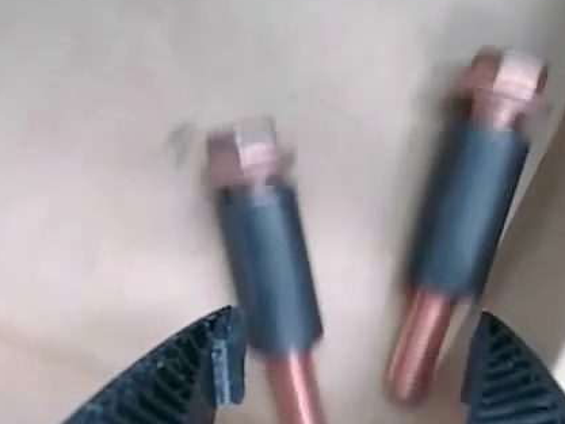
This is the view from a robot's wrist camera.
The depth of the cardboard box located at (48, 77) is 5.9 inches.
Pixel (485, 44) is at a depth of 5.8 inches.
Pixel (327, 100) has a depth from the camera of 5.9 inches.
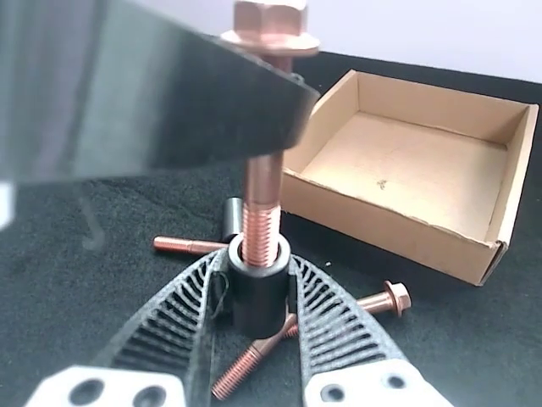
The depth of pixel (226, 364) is 8.6 inches.
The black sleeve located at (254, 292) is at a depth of 4.7 inches.
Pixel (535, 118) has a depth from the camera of 11.1 inches.
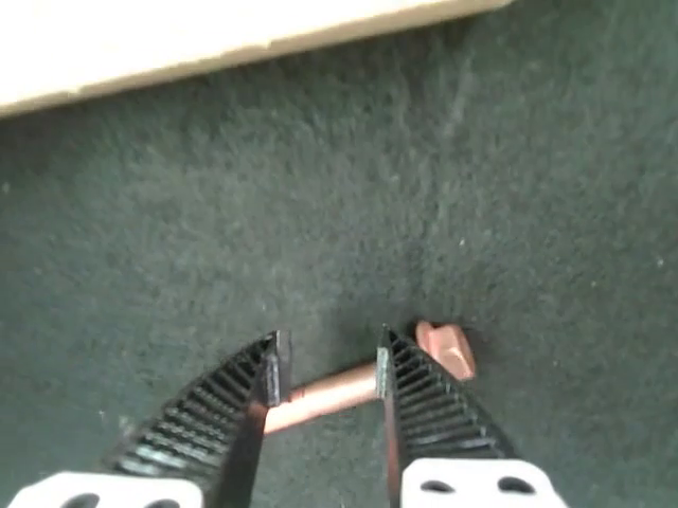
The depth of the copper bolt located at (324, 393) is 5.6 inches.
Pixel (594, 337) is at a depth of 4.9 inches.
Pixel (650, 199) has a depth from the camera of 4.2 inches.
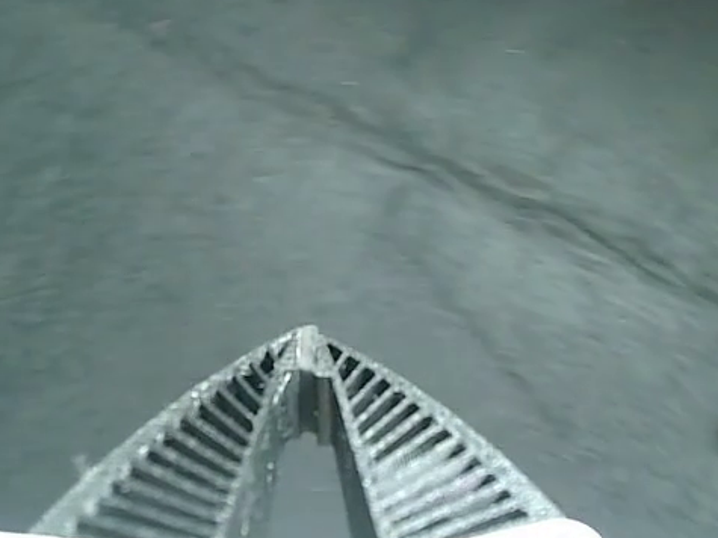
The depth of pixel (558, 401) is 7.3 inches.
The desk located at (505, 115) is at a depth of 8.7 inches.
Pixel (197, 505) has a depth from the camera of 3.4 inches.
